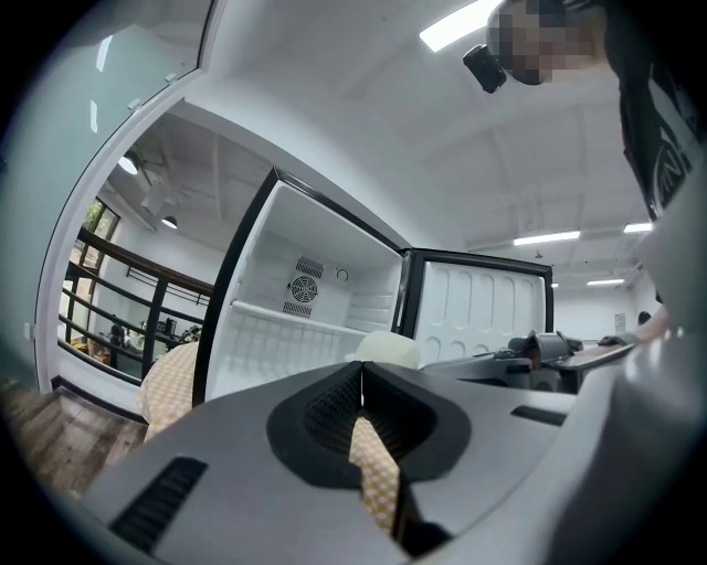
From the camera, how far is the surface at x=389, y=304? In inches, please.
18 in
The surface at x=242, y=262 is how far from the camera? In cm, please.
23 cm
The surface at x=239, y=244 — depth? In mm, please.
229 mm
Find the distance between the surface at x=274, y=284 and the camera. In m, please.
0.45 m
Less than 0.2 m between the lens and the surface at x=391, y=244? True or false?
False
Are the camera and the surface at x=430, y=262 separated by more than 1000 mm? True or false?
False
